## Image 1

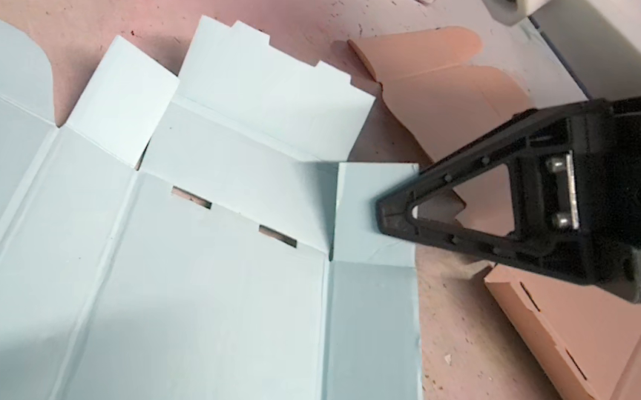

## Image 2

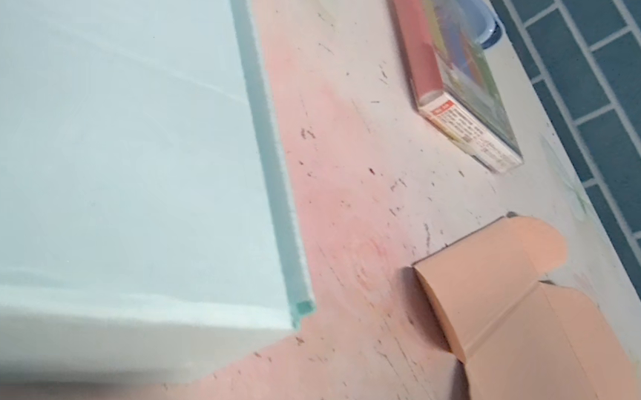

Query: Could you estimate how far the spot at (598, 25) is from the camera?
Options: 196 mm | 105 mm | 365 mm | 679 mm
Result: 679 mm
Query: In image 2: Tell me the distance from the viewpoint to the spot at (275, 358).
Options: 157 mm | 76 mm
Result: 157 mm
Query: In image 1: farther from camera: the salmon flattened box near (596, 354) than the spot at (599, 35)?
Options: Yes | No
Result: Yes
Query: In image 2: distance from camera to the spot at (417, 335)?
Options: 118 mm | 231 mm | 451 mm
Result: 231 mm
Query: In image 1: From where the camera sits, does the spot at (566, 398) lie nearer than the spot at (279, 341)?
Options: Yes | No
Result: No
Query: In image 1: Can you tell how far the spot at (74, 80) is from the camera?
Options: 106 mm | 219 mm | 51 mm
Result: 219 mm
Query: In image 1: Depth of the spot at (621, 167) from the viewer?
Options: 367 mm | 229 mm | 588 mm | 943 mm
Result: 229 mm
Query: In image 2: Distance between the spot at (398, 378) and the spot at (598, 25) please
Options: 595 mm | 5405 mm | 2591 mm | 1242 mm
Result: 595 mm
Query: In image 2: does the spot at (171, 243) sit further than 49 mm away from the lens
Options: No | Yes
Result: Yes
